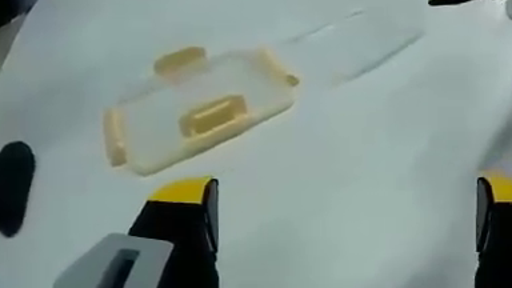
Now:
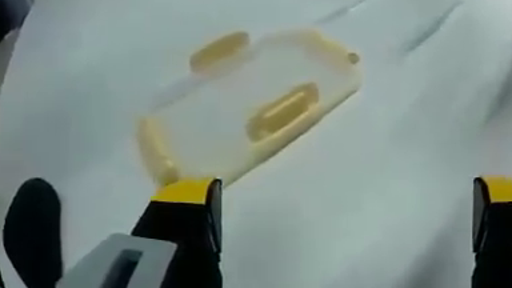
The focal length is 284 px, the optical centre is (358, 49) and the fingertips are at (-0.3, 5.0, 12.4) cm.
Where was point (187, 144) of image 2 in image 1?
[138, 133]
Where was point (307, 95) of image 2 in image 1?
[233, 105]
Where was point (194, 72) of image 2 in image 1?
[157, 75]
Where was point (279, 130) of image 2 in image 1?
[207, 131]
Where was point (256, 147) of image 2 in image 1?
[187, 142]
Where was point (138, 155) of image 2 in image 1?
[101, 136]
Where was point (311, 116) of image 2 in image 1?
[240, 124]
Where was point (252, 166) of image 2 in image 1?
[182, 158]
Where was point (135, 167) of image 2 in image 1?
[98, 145]
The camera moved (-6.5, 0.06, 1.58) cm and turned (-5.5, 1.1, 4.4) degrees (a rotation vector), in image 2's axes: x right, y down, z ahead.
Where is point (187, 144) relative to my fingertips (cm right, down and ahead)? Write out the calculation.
Match in image 1: (138, 133)
Lens distortion: too large to triangulate
Depth by eye ≈ 17.8 cm
Right of the camera ≈ -13.1 cm
Down from the camera ≈ 7.3 cm
From the fingertips = (right, down, depth) − fingertips = (-13.1, 7.3, 17.8) − (-0.3, 5.0, 12.4) = (-12.8, 2.3, 5.4) cm
If I closed now, would that point be between the fingertips? no
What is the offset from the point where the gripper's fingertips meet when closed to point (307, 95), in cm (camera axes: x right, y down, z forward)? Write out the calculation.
Match in image 1: (233, 105)
Lens distortion: too large to triangulate
Depth by eye ≈ 19.6 cm
Right of the camera = (x − centre x) × depth / focal length = (307 − 358) × 19.6 / 284 = -3.5 cm
Down from the camera = (y − centre y) × depth / focal length = (95 − 49) × 19.6 / 284 = 3.2 cm
From the fingertips = (right, down, depth) − fingertips = (-3.5, 3.2, 19.6) − (-0.3, 5.0, 12.4) = (-3.2, -1.8, 7.2) cm
If I closed now, would that point be between the fingertips? no
